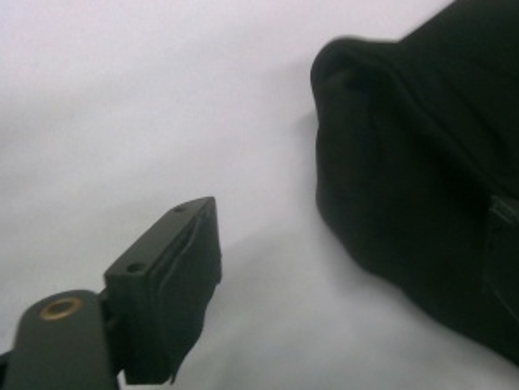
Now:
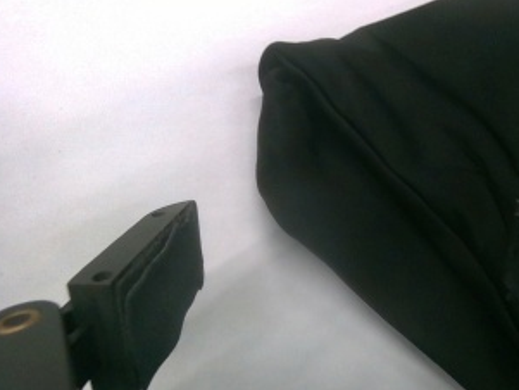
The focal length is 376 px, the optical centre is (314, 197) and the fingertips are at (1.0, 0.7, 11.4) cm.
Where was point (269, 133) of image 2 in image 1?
[328, 140]
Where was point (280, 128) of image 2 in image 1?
[340, 133]
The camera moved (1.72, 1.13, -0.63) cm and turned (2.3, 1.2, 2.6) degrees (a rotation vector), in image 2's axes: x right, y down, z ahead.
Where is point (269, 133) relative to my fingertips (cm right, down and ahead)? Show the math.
In image 1: (328, 140)
Lens distortion: small
Without the rotation = (328, 140) rotated by (-2.3, -1.2, -2.6) degrees = (318, 155)
Shift in x = 318 - 269 = 49 px
Pixels from centre = 318 - 314 = 4 px
Depth = (focal length * move right - pixels from centre * move ahead) / shift = (376 * 1.72 - 4 * (-0.63)) / 49 = (646.72 - (-2.52)) / 49 = 649.24 / 49 = 13.2 cm
Right of the camera = (x - centre x) * depth / focal length = (269 - 314) * 13.2 / 376 = -1.6 cm
Down from the camera = (y - centre y) * depth / focal length = (133 - 197) * 13.2 / 376 = -2.2 cm
Offset = (right, down, depth) - fingertips = (-1.6, -2.2, 13.2) - (1.0, 0.7, 11.4) = (-2.6, -2.9, 1.8) cm
Would closing now pinch that exact spot? no
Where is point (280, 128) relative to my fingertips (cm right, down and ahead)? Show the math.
In image 1: (340, 133)
Lens distortion: small
Without the rotation = (340, 133) rotated by (-2.3, -1.2, -2.6) degrees = (329, 148)
Shift in x = 329 - 280 = 49 px
Pixels from centre = 329 - 314 = 15 px
Depth = (focal length * move right - pixels from centre * move ahead) / shift = (376 * 1.72 - 15 * (-0.63)) / 49 = (646.72 - (-9.45)) / 49 = 656.17 / 49 = 13.4 cm
Right of the camera = (x - centre x) * depth / focal length = (280 - 314) * 13.4 / 376 = -1.2 cm
Down from the camera = (y - centre y) * depth / focal length = (128 - 197) * 13.4 / 376 = -2.5 cm
Offset = (right, down, depth) - fingertips = (-1.2, -2.5, 13.4) - (1.0, 0.7, 11.4) = (-2.2, -3.2, 2.0) cm
Would closing now pinch that exact spot? no
